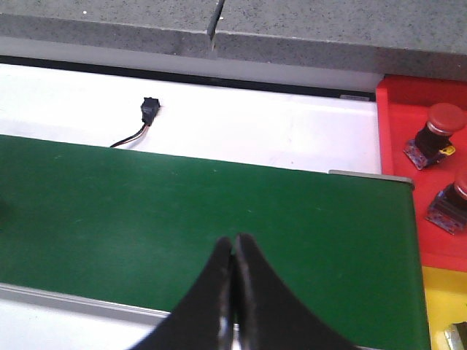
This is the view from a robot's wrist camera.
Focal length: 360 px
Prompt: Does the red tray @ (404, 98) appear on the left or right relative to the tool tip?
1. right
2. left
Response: 1

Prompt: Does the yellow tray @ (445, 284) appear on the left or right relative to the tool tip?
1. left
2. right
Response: 2

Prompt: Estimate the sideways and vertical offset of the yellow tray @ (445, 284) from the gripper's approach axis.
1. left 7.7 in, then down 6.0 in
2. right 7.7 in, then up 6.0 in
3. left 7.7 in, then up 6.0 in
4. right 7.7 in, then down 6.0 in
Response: 4

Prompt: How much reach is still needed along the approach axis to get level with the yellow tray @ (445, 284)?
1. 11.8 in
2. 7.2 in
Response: 2

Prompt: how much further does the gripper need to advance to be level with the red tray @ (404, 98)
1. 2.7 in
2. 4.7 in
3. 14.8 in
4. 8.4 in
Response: 3

